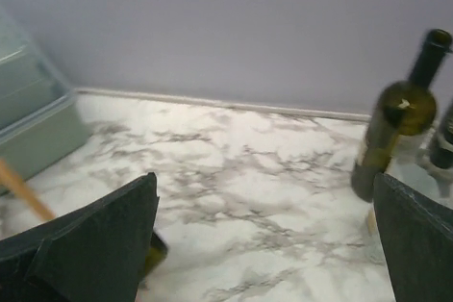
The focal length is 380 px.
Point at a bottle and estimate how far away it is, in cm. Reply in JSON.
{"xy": [405, 109], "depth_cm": 43.3}
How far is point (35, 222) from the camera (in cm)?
54.9
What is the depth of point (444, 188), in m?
0.37
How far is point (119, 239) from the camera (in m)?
0.12
